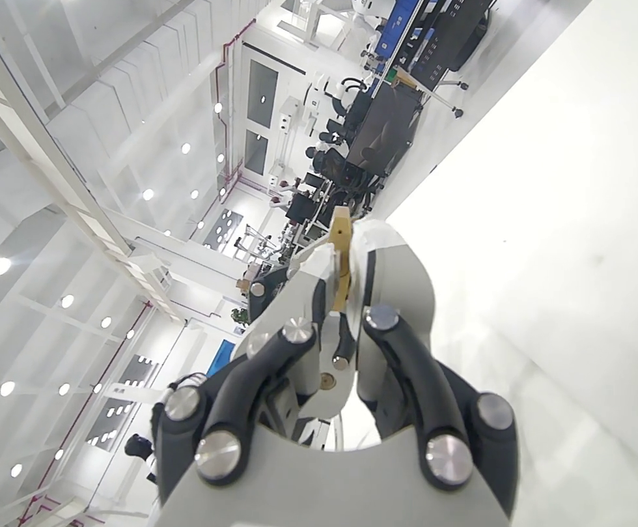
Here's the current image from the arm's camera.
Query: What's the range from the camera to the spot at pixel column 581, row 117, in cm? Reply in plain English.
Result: The distance from the camera to the spot at pixel column 581, row 117 is 24.7cm.
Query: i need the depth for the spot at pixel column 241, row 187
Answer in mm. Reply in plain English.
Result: In this image, the depth of the spot at pixel column 241, row 187 is roughly 5715mm.
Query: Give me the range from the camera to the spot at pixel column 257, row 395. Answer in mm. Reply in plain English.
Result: The spot at pixel column 257, row 395 is at a depth of 72mm.
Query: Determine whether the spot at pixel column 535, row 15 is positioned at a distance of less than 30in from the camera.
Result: no
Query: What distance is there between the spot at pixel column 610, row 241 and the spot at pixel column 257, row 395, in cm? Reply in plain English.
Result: The 3D distance between the spot at pixel column 610, row 241 and the spot at pixel column 257, row 395 comes to 23.6cm.
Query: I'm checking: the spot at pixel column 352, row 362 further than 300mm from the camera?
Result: no
